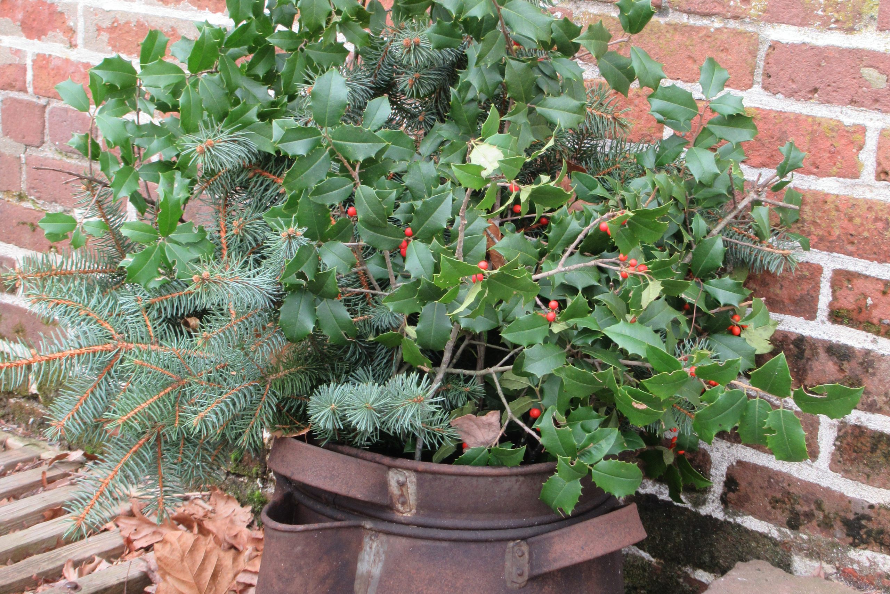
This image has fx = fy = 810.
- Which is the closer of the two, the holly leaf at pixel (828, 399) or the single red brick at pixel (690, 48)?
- The holly leaf
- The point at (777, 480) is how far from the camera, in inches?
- Around 35.4 inches
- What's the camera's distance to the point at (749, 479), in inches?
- Around 35.9 inches
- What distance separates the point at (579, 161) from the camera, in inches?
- Around 33.8 inches
